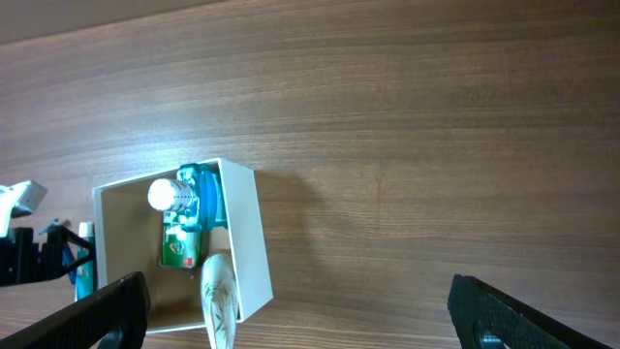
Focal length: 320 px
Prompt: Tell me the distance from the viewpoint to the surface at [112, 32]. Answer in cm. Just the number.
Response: 56.4

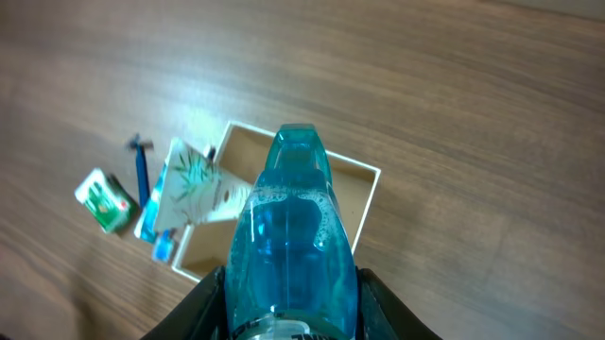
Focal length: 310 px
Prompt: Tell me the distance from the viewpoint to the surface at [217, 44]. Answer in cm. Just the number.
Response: 51.4

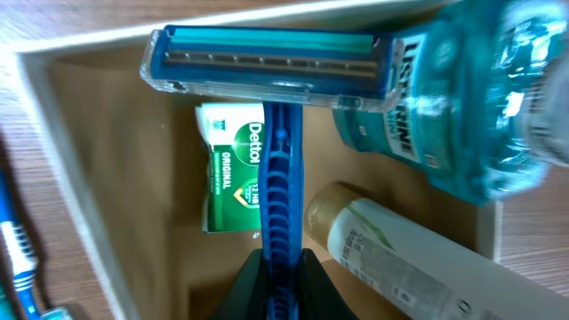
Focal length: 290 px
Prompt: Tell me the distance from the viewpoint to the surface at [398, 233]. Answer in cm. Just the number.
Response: 16.9

